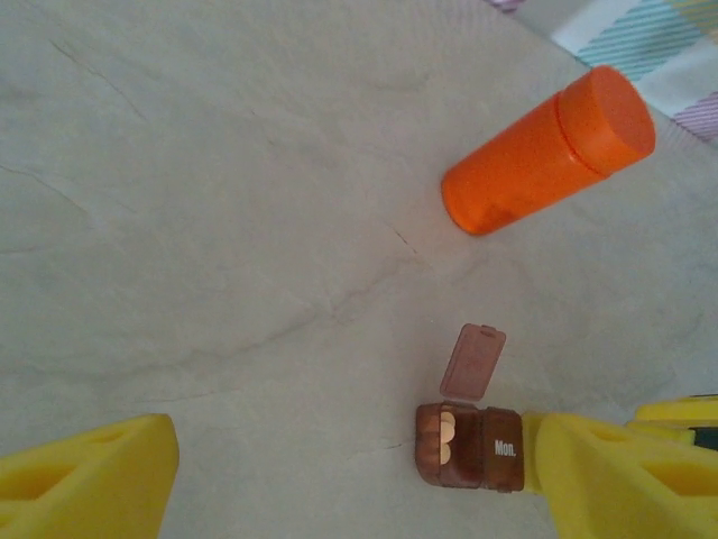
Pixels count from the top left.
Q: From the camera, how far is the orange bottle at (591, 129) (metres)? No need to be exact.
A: 0.20 m.
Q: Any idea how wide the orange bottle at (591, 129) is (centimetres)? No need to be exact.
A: 5 cm.
